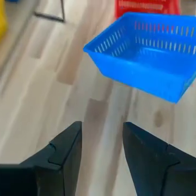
Is the lifted blue basket at pixel (x=153, y=54) inside 7 in of the manipulator's finger tips? Return a boolean. Answer: false
